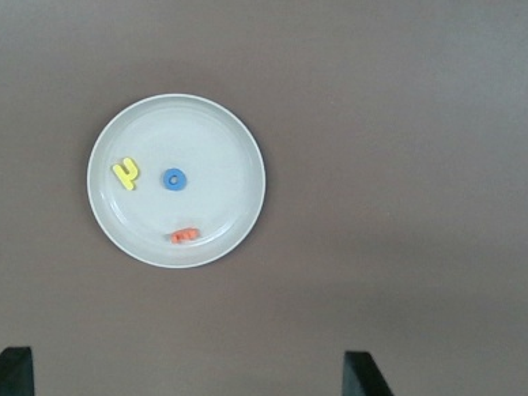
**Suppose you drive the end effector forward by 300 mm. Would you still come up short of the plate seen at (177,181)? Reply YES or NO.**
YES

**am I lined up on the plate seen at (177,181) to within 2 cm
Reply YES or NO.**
NO

